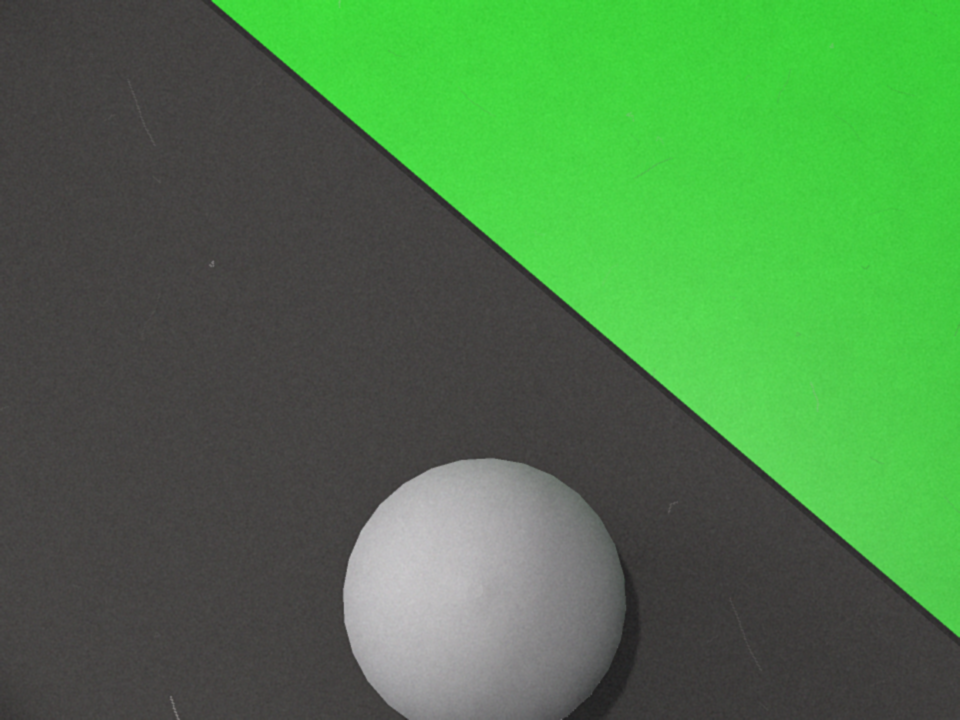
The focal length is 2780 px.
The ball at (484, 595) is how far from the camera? 63.9 cm
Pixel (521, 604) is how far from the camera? 64.0 cm
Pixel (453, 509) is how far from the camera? 64.9 cm
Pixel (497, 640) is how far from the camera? 63.9 cm
